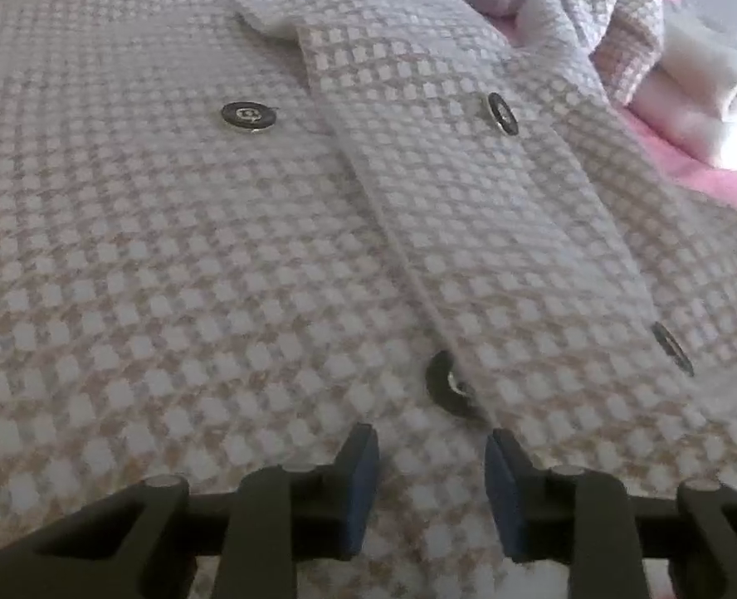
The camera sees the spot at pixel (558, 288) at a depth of 22.7 cm.
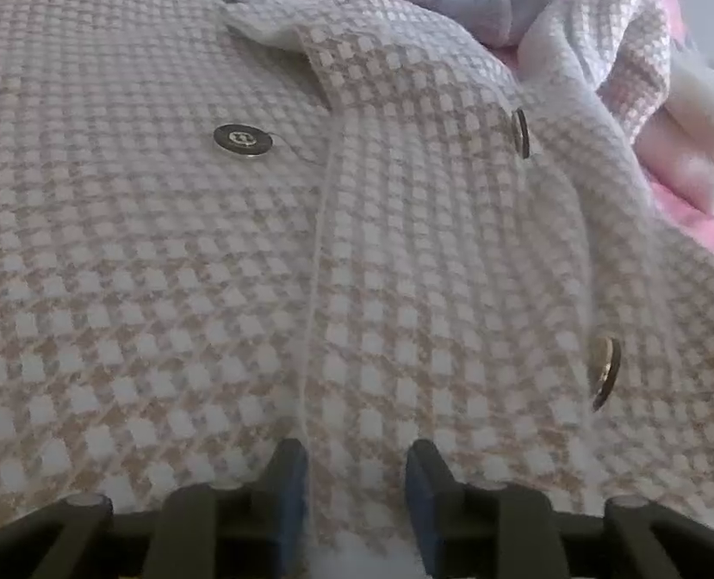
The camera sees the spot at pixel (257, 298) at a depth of 21.3 cm.
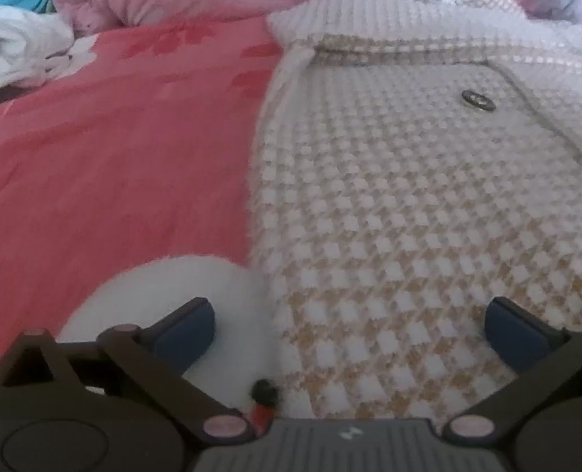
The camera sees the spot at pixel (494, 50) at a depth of 33.4 cm.
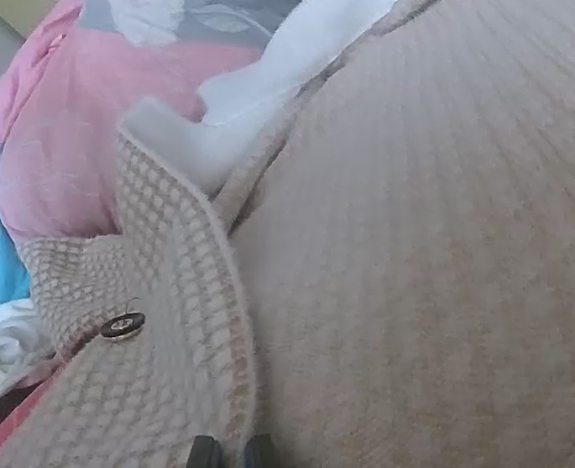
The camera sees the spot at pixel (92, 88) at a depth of 60.4 cm.
